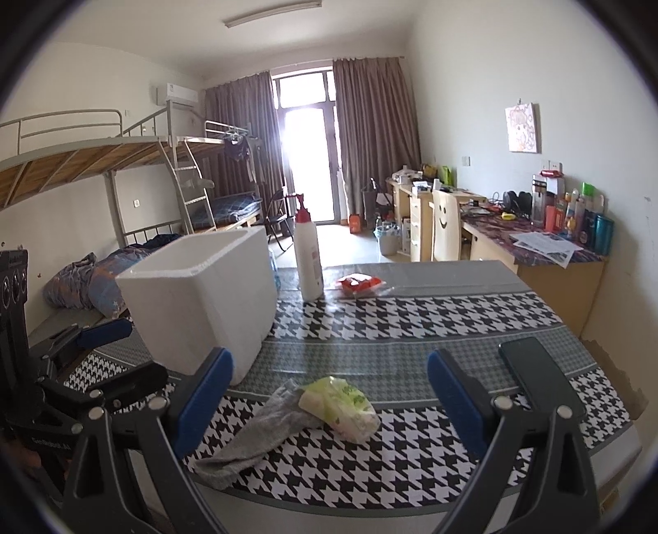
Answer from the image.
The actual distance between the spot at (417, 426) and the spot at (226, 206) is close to 368.9 centimeters.
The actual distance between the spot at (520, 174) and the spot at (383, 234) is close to 161.9 centimeters.
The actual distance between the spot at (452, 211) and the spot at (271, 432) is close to 110.1 centimeters.
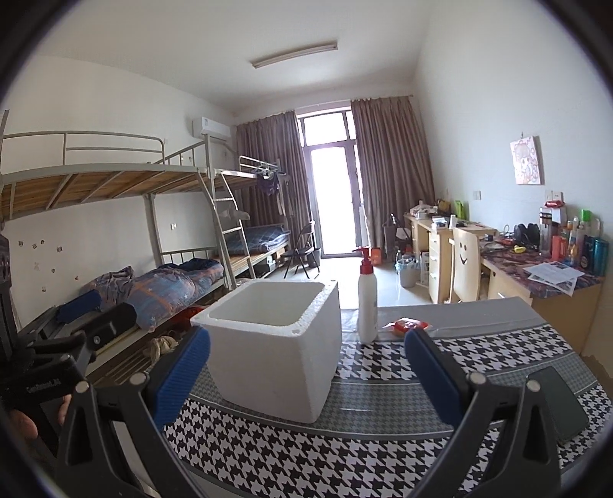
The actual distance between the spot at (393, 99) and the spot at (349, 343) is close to 414.6 centimeters.
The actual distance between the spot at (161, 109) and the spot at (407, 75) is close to 380.8 centimeters.
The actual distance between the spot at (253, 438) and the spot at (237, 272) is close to 226.8 centimeters.
